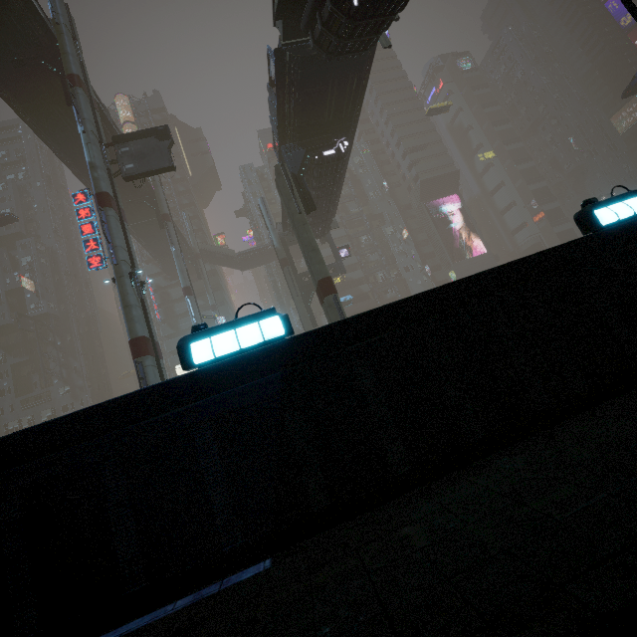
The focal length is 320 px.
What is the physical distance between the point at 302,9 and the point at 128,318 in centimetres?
1659

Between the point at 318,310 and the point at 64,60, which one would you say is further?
the point at 318,310

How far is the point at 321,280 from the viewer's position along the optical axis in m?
18.1

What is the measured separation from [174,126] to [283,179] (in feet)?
227

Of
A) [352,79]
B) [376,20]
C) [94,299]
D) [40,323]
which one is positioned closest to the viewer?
[376,20]

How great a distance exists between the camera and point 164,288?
193ft

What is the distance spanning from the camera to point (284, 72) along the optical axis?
17.4 metres

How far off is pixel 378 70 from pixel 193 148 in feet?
147

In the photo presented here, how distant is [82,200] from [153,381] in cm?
1183

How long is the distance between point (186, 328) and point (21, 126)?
58.0m

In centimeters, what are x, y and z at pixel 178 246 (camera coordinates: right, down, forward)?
(-1535, -792, 3497)

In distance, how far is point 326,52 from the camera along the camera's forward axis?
573 inches

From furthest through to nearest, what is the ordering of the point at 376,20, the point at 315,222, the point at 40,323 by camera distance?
the point at 40,323
the point at 315,222
the point at 376,20

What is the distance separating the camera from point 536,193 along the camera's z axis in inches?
3031

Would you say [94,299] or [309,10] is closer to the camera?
[309,10]

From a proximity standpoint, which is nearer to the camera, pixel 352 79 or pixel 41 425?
pixel 41 425

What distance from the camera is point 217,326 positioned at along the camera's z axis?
3732mm

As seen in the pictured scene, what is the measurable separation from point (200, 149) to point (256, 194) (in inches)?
771

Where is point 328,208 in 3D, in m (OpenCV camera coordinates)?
(0.93, -9.81, 28.41)

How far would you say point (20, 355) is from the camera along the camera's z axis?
55375 millimetres

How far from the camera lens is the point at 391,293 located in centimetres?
6250

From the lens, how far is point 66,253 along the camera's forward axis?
219ft

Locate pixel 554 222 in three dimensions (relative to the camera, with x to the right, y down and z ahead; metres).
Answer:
(55.71, -22.64, 75.06)
